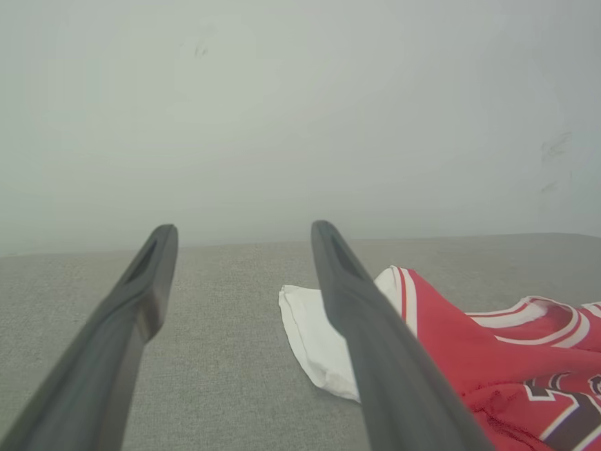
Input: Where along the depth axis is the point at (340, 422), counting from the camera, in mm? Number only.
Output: 242
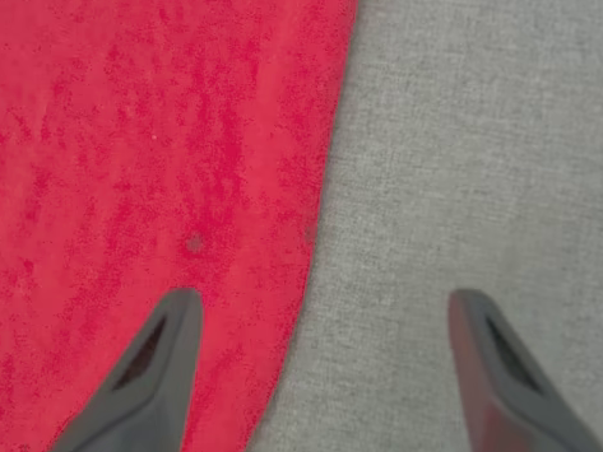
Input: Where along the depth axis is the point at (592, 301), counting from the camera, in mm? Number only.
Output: 200
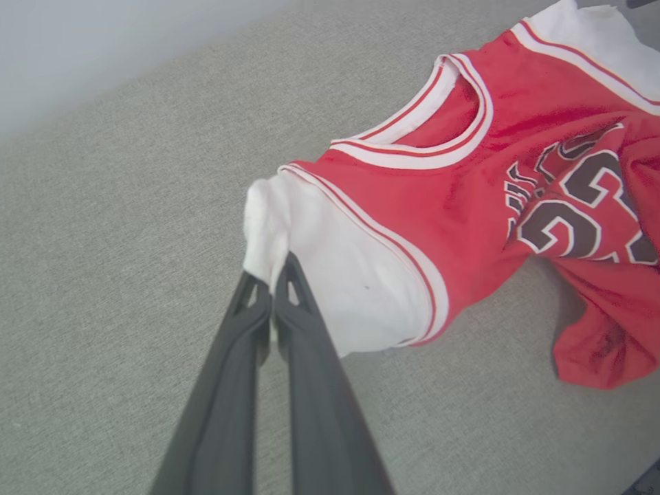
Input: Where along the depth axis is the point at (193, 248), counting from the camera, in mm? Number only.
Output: 244
